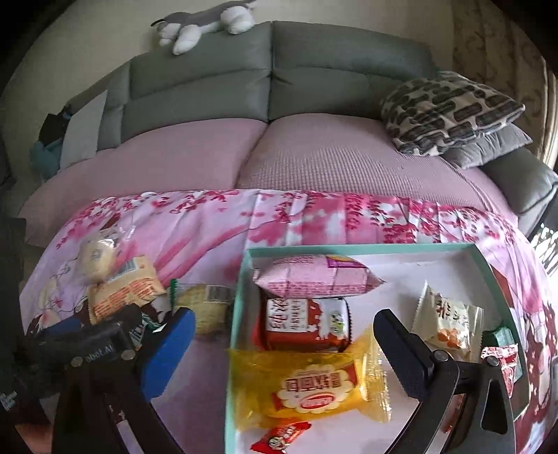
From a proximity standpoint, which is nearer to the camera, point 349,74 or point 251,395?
point 251,395

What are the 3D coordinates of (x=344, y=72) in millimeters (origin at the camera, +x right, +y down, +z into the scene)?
(251, -705, 631)

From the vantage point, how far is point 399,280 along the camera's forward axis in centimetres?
20.4

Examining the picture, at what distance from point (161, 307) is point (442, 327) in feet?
0.89

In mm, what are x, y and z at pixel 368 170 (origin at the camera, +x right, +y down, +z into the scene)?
(160, -141, 362)

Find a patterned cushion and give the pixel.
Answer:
(450,108)

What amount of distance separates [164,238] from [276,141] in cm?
36.0

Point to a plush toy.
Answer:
[206, 24]

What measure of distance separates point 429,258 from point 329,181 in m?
0.21

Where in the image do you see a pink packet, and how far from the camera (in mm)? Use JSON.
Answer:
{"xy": [314, 277], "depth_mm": 163}

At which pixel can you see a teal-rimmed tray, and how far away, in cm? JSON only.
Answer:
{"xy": [241, 314], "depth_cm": 16.5}

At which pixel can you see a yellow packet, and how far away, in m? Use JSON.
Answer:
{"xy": [314, 384], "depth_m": 0.101}

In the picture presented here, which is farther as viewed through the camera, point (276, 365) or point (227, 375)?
point (227, 375)

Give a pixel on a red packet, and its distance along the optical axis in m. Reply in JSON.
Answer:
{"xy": [307, 322], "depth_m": 0.154}

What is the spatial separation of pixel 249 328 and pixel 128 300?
13.4cm

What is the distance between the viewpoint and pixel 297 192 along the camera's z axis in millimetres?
322

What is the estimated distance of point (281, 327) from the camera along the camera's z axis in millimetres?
153

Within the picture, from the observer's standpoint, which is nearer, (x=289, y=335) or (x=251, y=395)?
(x=251, y=395)

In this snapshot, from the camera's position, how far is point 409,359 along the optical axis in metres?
0.07

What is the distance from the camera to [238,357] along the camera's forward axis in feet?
0.42

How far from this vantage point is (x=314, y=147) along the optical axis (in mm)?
433

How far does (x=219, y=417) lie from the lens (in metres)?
0.12

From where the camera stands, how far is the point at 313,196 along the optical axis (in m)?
0.31
